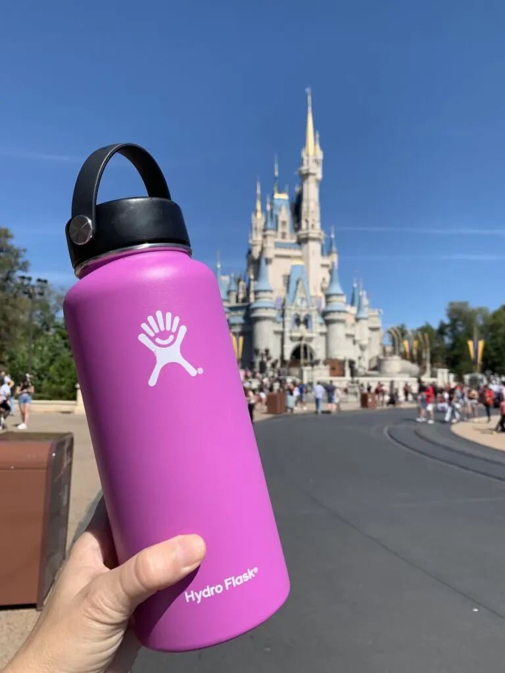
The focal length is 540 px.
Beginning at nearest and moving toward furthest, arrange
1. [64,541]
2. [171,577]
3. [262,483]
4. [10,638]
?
[171,577] → [262,483] → [10,638] → [64,541]

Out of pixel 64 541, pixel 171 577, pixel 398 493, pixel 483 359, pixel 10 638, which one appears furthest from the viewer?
pixel 483 359

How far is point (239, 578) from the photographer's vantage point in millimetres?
1332

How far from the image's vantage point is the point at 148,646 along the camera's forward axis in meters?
1.29

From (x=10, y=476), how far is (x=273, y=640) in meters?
1.90

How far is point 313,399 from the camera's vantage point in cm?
3644

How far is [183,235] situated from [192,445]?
1.84 feet

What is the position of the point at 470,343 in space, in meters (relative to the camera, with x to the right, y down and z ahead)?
(14.80, 0.47, 36.38)

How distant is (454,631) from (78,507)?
453 cm

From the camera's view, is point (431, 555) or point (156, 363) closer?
point (156, 363)

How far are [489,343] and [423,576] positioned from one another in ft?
246

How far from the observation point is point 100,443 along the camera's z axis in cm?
138

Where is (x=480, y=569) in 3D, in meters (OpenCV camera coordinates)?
(1.78, 1.82, 4.18)

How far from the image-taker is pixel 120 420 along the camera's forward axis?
1.33 m

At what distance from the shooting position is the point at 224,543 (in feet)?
4.34

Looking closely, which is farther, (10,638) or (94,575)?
(10,638)

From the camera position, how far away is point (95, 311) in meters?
1.35

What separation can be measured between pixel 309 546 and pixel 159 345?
4.01 meters

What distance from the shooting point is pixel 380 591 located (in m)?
3.77

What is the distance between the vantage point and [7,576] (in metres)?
3.44

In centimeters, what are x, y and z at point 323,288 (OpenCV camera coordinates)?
(1033, -697, 7831)

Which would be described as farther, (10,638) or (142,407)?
(10,638)

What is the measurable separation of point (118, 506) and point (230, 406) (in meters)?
0.38
